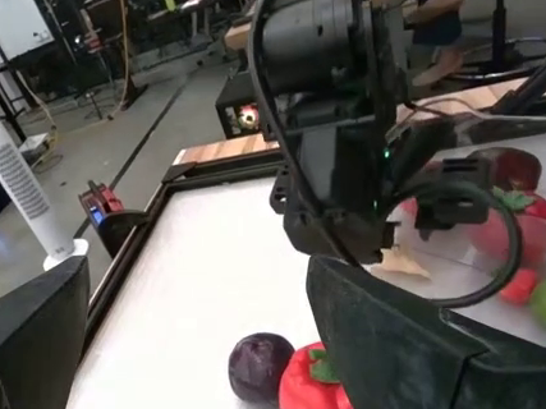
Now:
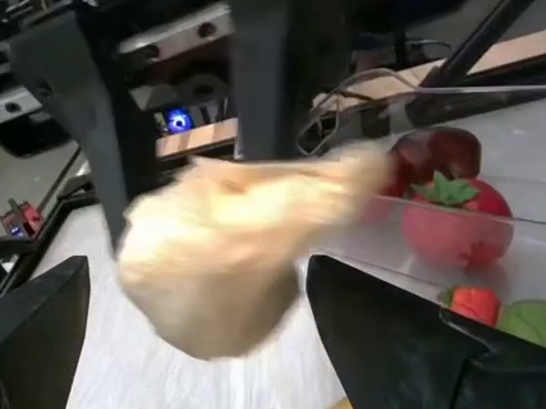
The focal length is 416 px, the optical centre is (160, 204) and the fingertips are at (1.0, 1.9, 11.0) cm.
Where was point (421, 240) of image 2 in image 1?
[482, 238]
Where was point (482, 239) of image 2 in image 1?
[534, 238]
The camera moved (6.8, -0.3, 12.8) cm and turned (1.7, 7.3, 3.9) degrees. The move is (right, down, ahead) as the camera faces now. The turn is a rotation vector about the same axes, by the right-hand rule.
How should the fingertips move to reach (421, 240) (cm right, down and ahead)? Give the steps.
In image 1: (482, 238)
Lens distortion: small, but the shift is too small to rely on once the turn is undone
Estimated depth: about 30.1 cm
Right of the camera: about 19.1 cm
Down from the camera: about 2.7 cm
From the fingertips = (right, down, depth) - fingertips = (19.1, 2.7, 30.1) - (1.0, 1.9, 11.0) = (18.1, 0.8, 19.1) cm
Between the fingers? no
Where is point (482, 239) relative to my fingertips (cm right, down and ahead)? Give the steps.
In image 1: (534, 238)
Lens distortion: small, but the shift is too small to rely on once the turn is undone
Estimated depth: about 26.4 cm
Right of the camera: about 20.8 cm
Down from the camera: about 2.3 cm
From the fingertips = (right, down, depth) - fingertips = (20.8, 2.3, 26.4) - (1.0, 1.9, 11.0) = (19.8, 0.4, 15.4) cm
Between the fingers? no
